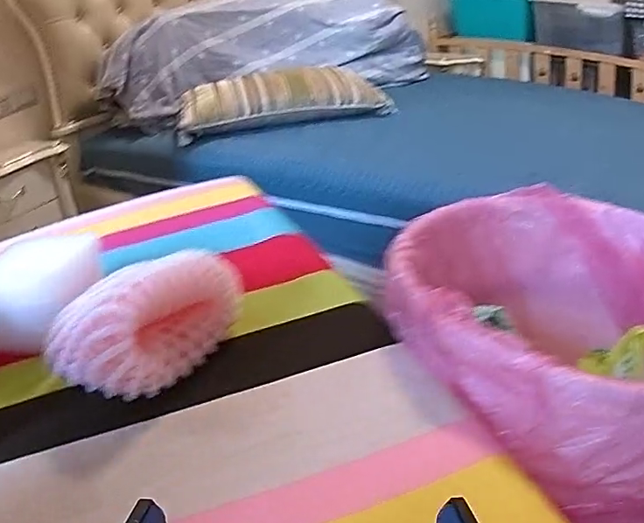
> Give me the depth of the pink-lined trash bin at (603, 361).
Approximately 307mm
> Depth comparison between the spot at pixel (246, 324) and the spot at pixel (410, 115): which is farther?
The spot at pixel (410, 115)
> If you measured from the camera, would the spot at pixel (54, 251) or the spot at pixel (316, 97) be closer?
The spot at pixel (54, 251)
